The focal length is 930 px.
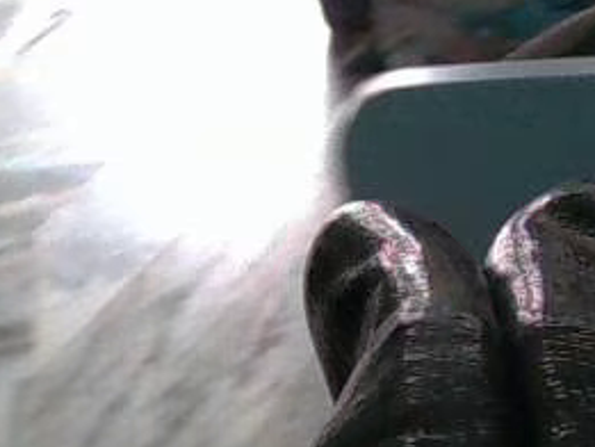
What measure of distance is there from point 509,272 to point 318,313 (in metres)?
0.024

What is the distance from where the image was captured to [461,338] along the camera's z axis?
0.231 ft

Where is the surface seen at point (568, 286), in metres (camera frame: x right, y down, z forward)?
(0.023, 0.006, 0.078)

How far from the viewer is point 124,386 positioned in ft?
3.899

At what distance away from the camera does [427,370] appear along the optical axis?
0.066 m

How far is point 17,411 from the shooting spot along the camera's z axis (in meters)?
1.177

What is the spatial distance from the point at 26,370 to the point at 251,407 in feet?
1.003

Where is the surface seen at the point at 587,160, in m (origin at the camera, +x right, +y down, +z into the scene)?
(0.136, -0.029, 0.424)

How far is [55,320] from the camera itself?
1.300m

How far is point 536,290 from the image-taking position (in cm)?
7.8

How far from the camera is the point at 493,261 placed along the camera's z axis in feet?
0.294

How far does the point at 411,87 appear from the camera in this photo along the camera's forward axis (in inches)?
16.91

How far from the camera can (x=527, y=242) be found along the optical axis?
8.6 centimetres

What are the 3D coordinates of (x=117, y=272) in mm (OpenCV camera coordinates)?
(-251, 72, 1363)
